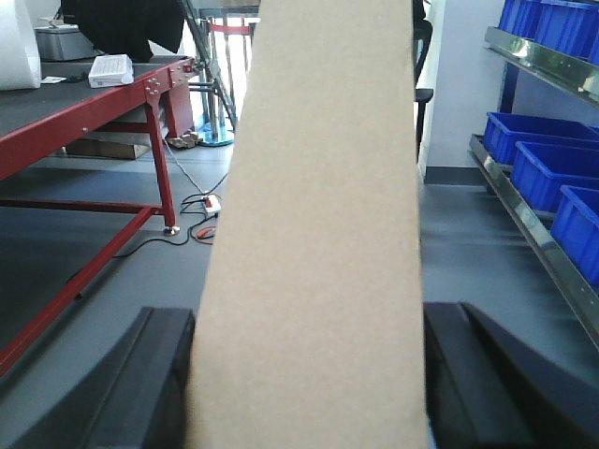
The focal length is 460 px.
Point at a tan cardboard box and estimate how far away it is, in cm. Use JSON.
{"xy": [318, 235], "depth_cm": 9.8}
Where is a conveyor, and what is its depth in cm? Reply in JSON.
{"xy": [56, 107], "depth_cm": 150.1}
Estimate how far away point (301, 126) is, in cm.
11.0
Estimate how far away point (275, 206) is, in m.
0.102
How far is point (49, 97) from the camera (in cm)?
161.3
